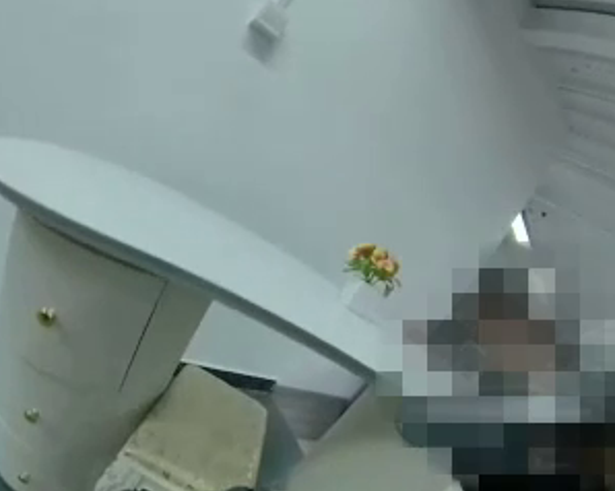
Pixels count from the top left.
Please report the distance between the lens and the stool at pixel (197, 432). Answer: 0.49 m.
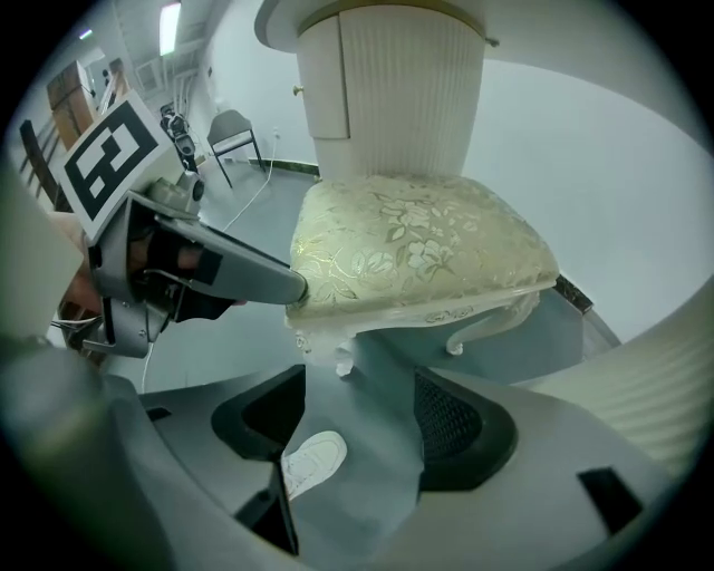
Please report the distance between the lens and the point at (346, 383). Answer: 0.49 m.
